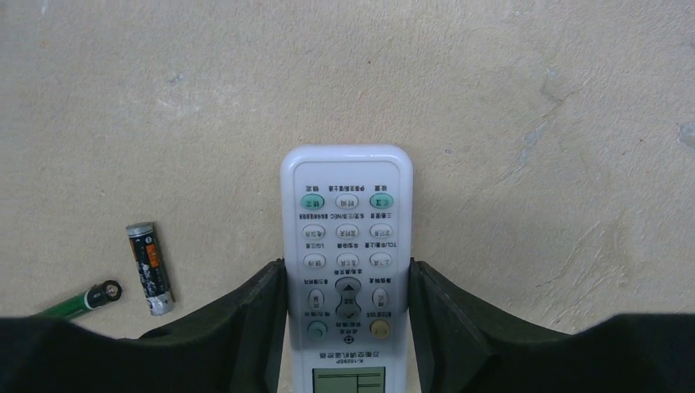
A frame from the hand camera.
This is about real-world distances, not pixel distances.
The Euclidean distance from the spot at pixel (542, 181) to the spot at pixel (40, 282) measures 23.5 cm.
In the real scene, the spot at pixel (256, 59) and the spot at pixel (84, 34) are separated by 6.9 cm, point to point.
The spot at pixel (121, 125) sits 14.9 cm from the camera.
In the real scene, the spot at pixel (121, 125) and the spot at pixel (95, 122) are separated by 1.1 cm, point to point.
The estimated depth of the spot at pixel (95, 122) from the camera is 14.9 cm.
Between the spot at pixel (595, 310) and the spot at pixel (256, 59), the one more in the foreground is the spot at pixel (256, 59).
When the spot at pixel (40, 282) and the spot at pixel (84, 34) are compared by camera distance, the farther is the spot at pixel (40, 282).
